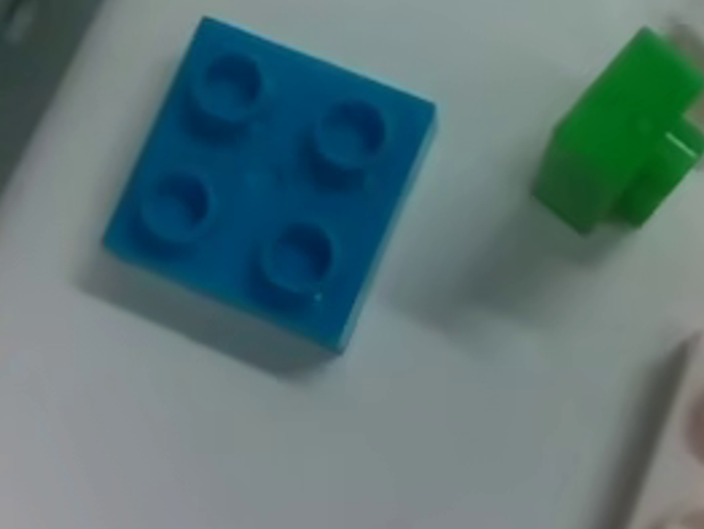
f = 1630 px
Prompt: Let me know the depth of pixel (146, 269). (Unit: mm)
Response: About 199 mm

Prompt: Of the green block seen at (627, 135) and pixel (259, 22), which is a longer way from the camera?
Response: Pixel (259, 22)

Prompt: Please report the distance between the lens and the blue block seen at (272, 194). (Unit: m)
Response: About 0.194 m

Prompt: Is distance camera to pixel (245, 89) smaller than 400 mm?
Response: Yes

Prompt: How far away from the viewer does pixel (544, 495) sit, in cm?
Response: About 19.6 cm

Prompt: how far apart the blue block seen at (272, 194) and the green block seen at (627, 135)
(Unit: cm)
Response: About 4.4 cm

